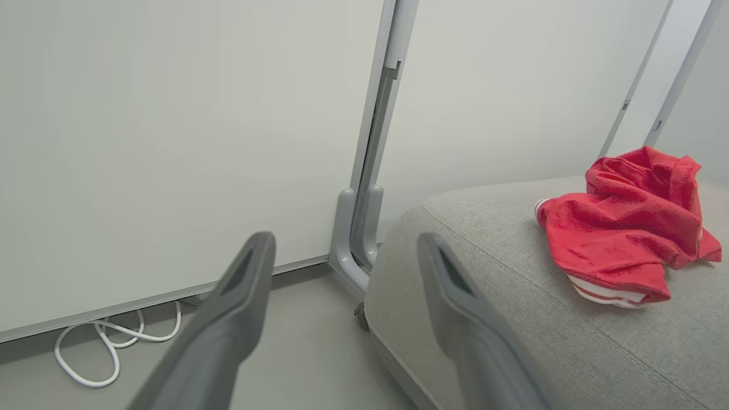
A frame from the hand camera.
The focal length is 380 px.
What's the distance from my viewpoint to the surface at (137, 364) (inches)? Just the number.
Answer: 23.6
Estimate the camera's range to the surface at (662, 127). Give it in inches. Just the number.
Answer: 50.0
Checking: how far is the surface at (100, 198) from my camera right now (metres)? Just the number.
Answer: 0.521
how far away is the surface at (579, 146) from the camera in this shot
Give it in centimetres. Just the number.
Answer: 132.0
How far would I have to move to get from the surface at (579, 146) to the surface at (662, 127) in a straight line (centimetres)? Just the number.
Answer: 27.0
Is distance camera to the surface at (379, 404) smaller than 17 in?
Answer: no
